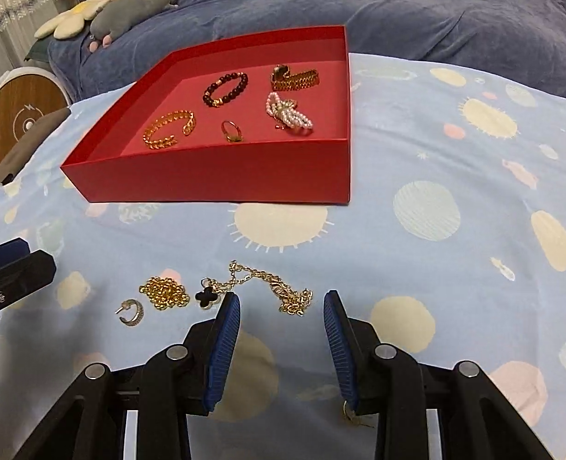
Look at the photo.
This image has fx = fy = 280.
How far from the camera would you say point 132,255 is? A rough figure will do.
Depth: 0.18 metres.
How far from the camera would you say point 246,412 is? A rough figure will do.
Depth: 0.12 metres.
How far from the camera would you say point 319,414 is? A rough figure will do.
Depth: 0.11 metres.
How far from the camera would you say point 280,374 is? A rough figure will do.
Depth: 0.12 metres.
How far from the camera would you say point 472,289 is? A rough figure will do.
Depth: 0.13 metres.
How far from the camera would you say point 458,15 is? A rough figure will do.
Depth: 0.49 metres.
